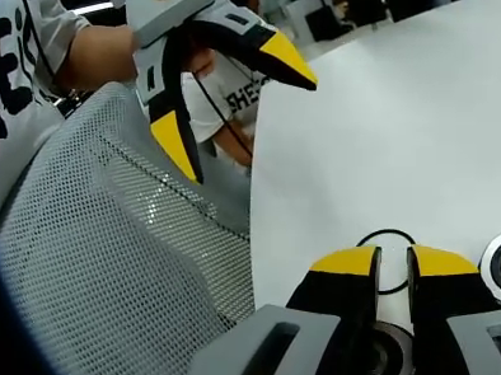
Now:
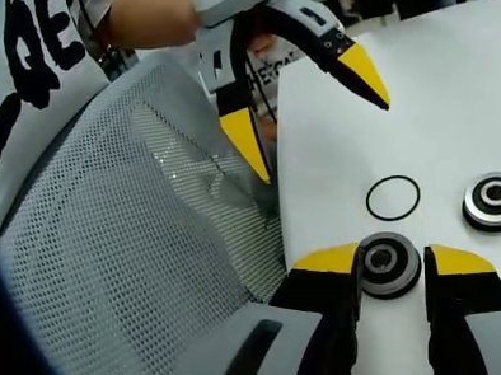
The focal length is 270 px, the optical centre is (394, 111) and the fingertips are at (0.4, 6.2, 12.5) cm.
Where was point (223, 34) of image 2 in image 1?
[156, 51]
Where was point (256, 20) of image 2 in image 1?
[188, 35]
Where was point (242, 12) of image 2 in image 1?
[174, 27]
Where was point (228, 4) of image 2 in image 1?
[159, 21]
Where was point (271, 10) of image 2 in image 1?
[200, 22]
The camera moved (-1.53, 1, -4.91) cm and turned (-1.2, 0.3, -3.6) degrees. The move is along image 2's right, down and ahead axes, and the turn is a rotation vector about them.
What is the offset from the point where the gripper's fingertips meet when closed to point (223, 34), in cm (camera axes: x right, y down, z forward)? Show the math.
Match in image 1: (156, 51)
Lens distortion: too large to triangulate
Depth by eye: about 16.0 cm
Right of the camera: about -12.3 cm
Down from the camera: about -5.5 cm
From the fingertips = (right, down, depth) - fingertips = (-12.3, -5.5, 16.0) - (0.4, 6.2, 12.5) = (-12.7, -11.7, 3.5) cm
Between the fingers? no
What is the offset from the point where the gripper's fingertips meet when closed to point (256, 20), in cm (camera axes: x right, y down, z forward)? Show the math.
Match in image 1: (188, 35)
Lens distortion: too large to triangulate
Depth by eye: about 19.0 cm
Right of the camera: about -11.3 cm
Down from the camera: about -7.4 cm
From the fingertips = (right, down, depth) - fingertips = (-11.3, -7.4, 19.0) - (0.4, 6.2, 12.5) = (-11.7, -13.6, 6.5) cm
Between the fingers? no
